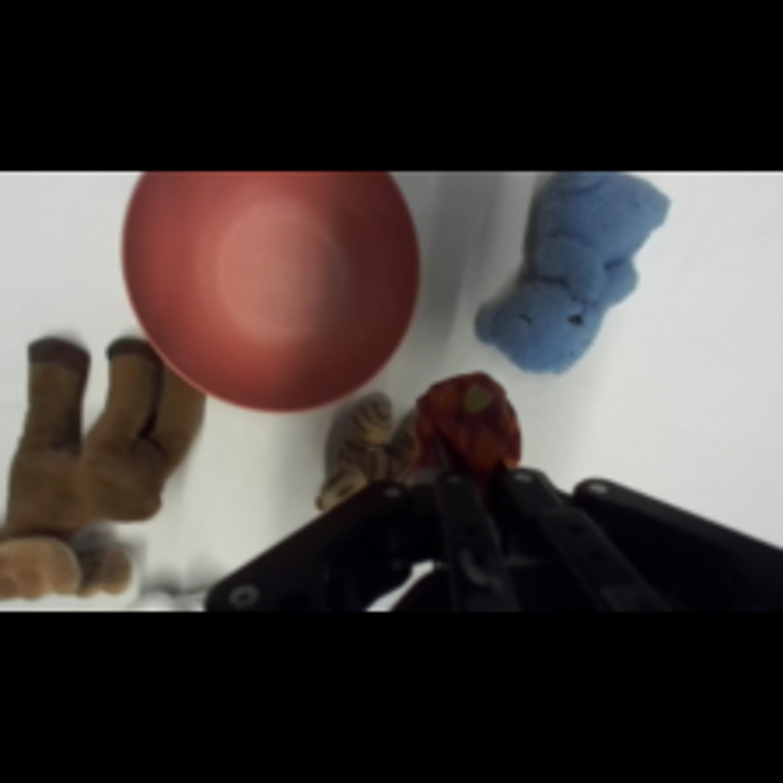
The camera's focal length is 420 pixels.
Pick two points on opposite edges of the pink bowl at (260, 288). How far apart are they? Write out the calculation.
Actual span ~ 17.7 cm
Opposite edges: (131, 291), (417, 291)
Span in the image = 417 - 131 = 286 px
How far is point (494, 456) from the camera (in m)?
0.137
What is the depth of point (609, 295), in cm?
27.6
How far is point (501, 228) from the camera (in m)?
0.323
